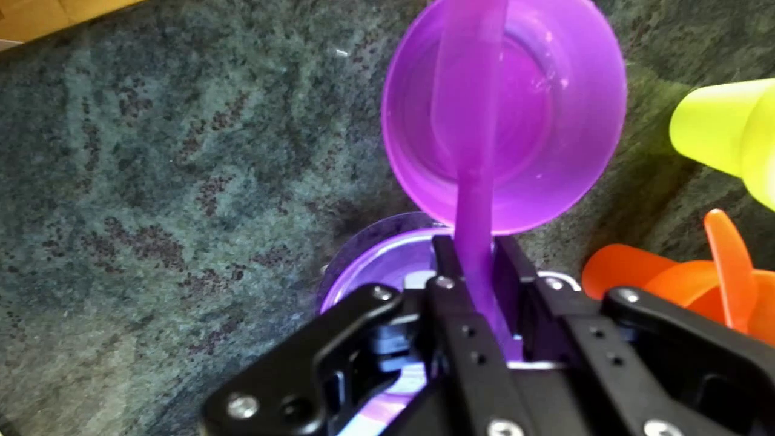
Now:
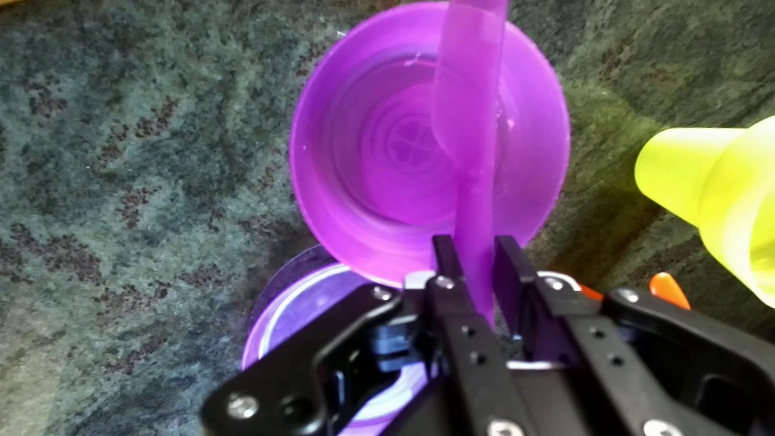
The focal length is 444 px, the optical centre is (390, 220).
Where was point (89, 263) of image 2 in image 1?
[173, 250]
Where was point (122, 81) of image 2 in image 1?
[199, 79]
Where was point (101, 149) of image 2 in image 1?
[182, 143]
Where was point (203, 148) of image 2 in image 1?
[272, 136]
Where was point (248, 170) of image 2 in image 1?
[312, 154]
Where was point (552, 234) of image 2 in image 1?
[594, 198]
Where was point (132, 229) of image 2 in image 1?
[210, 216]
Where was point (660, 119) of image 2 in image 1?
[690, 80]
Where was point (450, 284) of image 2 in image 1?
on the gripper
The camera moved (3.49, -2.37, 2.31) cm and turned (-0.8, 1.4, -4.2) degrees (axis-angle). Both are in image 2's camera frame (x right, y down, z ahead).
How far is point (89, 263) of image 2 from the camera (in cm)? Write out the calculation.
Match in image 1: (173, 250)
Lens distortion: small
Without the rotation = (173, 250) rotated by (0.8, -1.4, 4.2) degrees = (158, 228)
Disparity in x = 158 - 89 = 69 px
Pixels from centre = 158 - 390 = -232 px
Depth = (focal length · move right - pixels from centre · move ahead) / disparity = (444 · 3.49 - (-232) · 2.31) / 69 = (1549.56 - (-535.92)) / 69 = 2085.48 / 69 = 30.2 cm
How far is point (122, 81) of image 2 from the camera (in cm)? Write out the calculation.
Match in image 1: (199, 79)
Lens distortion: small
Without the rotation = (199, 79) rotated by (0.8, -1.4, 4.2) degrees = (196, 56)
Disparity in x = 196 - 122 = 74 px
Pixels from centre = 196 - 390 = -194 px
Depth = (focal length · move right - pixels from centre · move ahead) / disparity = (444 · 3.49 - (-194) · 2.31) / 74 = (1549.56 - (-448.14)) / 74 = 1997.7 / 74 = 27.0 cm
